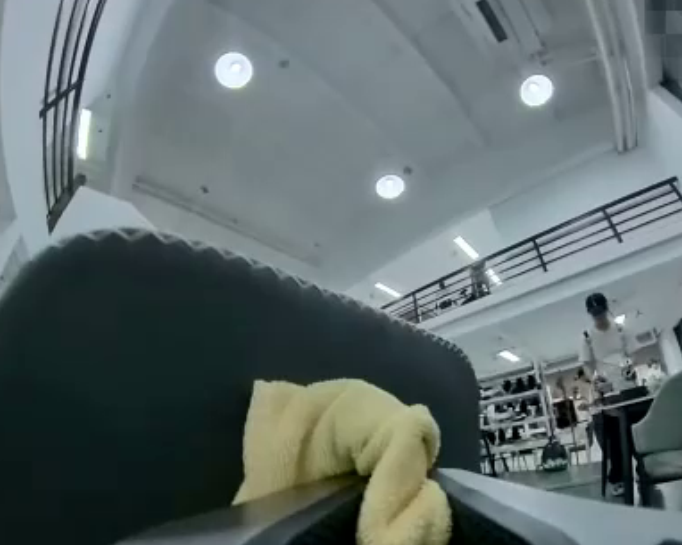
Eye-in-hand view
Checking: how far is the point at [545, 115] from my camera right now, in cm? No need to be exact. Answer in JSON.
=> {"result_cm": 421}
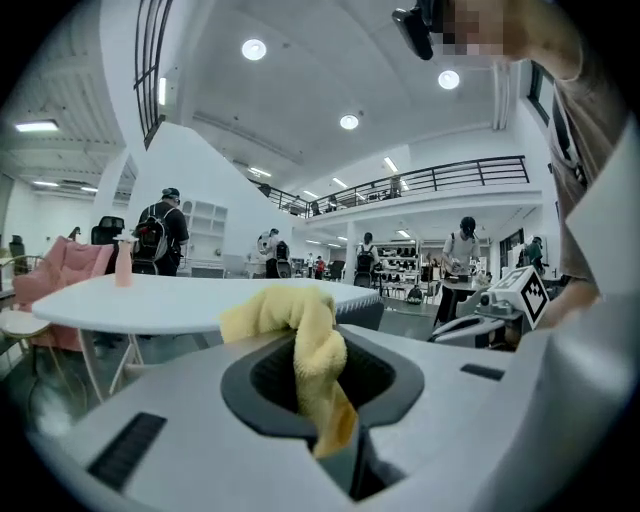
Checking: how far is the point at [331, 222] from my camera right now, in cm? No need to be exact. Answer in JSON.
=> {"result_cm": 570}
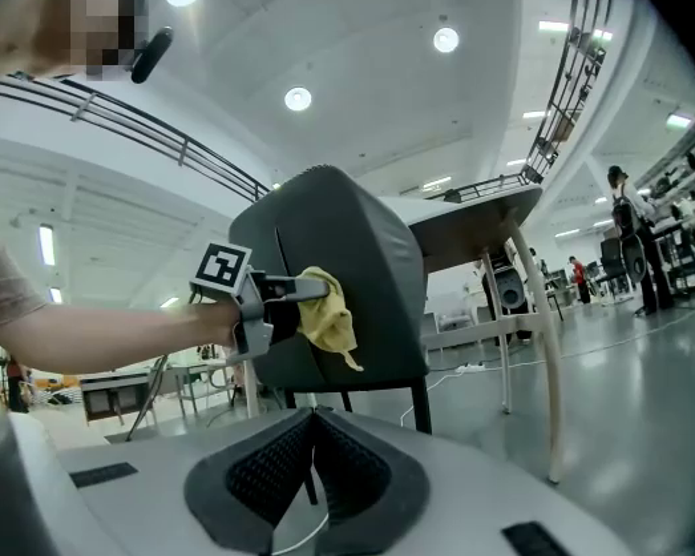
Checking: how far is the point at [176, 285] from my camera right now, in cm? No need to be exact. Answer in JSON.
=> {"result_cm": 411}
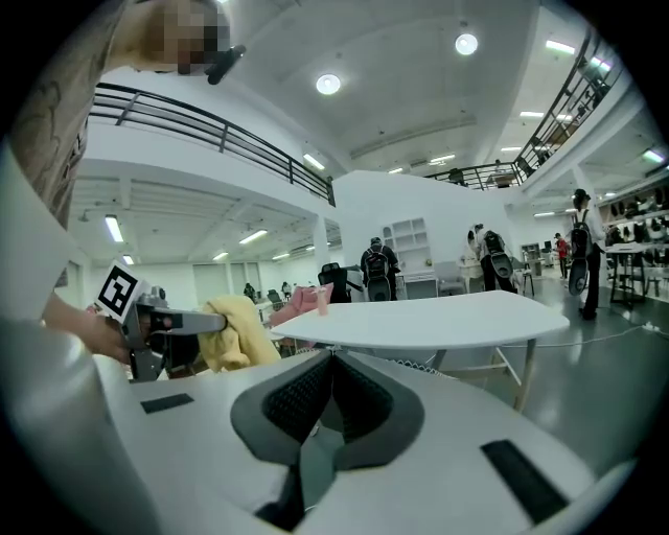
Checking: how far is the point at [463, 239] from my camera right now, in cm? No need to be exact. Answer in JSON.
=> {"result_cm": 280}
